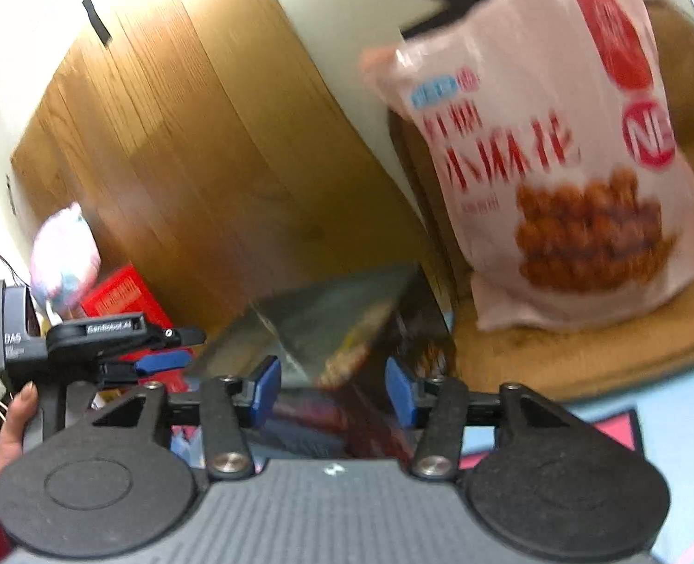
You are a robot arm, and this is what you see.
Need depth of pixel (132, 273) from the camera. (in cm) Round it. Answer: 42 centimeters.
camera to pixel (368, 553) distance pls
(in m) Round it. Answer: Looks like 0.04 meters.
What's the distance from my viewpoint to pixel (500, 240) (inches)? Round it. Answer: Roughly 9 inches.
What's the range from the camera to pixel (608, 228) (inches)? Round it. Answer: Approximately 7 inches.
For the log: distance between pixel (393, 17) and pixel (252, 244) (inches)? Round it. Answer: My estimate is 12 inches.
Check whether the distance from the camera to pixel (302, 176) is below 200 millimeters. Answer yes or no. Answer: No
